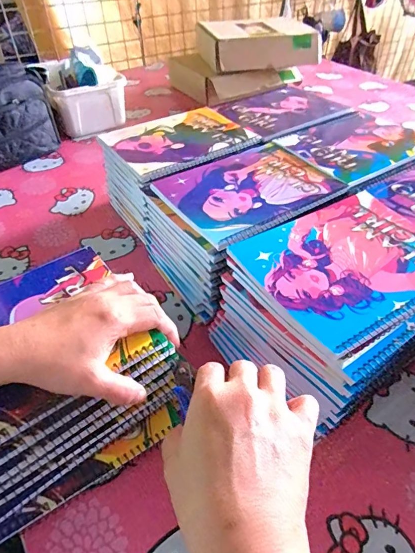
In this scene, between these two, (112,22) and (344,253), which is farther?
(112,22)

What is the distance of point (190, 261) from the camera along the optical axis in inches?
17.37

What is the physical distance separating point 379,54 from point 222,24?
1243 mm

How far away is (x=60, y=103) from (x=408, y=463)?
845mm

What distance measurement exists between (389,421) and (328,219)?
0.703 ft

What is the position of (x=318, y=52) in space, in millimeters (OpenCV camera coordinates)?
(285, -576, 977)

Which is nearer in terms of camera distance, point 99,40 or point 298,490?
point 298,490

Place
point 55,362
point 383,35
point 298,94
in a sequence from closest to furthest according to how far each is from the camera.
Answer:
point 55,362 < point 298,94 < point 383,35

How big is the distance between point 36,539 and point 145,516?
3.45 inches

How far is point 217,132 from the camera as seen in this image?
0.580m

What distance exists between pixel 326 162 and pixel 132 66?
1.032 m

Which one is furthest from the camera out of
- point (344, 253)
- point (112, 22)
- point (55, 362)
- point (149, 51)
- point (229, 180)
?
point (149, 51)

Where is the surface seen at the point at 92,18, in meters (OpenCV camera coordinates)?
(-0.350, -0.787, 1.161)

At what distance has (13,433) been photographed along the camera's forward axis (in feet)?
0.850

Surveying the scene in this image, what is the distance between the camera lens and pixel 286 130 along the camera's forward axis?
57.9 centimetres

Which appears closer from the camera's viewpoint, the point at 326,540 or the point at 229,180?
the point at 326,540

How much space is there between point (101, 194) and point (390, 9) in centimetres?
183.4

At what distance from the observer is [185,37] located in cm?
138.2

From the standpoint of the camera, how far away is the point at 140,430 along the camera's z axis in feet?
1.155

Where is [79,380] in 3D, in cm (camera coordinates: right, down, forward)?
(-8.8, 7.2, 26.4)

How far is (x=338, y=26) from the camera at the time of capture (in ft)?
5.437

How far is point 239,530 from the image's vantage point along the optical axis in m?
0.167

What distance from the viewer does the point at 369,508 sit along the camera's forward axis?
1.057 feet
